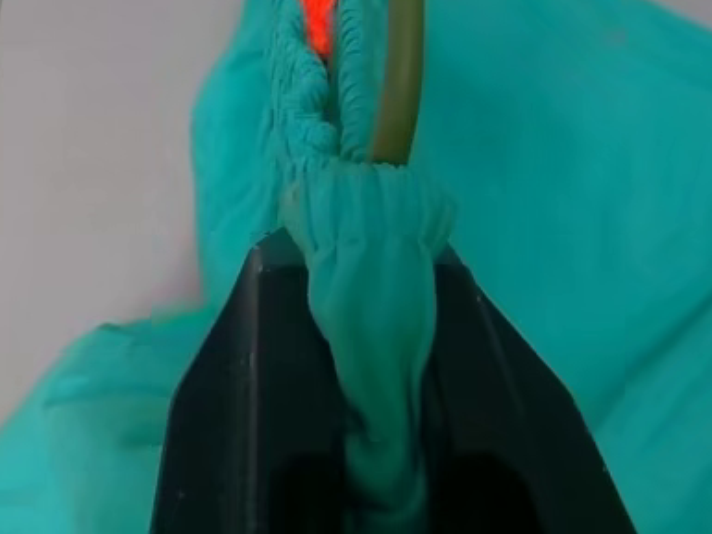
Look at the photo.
**Question:** Estimate how far from the lens the surface at (x=566, y=418) is. Measure in centimetres. Roughly is fine. Leave out the unit.
**Answer:** 7

**Question:** Estimate how far from the lens the surface at (x=185, y=185) is. Measure in centimetres. Roughly is fine. Leave out the unit.
**Answer:** 28

**Question:** Estimate how far from the lens the surface at (x=601, y=396) is. Measure in centimetres. Roughly is fine. Leave out the unit.
**Answer:** 23

**Question:** Estimate how far from the lens the surface at (x=147, y=364) is. Measure in centimetres. Roughly is fine. Leave out the unit.
**Answer:** 23

**Question:** Estimate how far from the lens the surface at (x=104, y=265) is. Measure in centimetres. Roughly is fine. Leave out the unit.
**Answer:** 27

**Question:** Estimate how far from the lens the surface at (x=465, y=326) is. Measure in centimetres. Roughly is fine. Leave out the unit.
**Answer:** 7

**Question:** At what distance from the camera does the surface at (x=548, y=189) appear? Measure in centimetres. Roughly is fine. Leave out the unit.
**Answer:** 26

**Question:** Length of the straight line joining the surface at (x=465, y=326) and the surface at (x=548, y=189)? Measure in centimetres. Roughly is fine. Leave out the unit.
**Answer:** 20

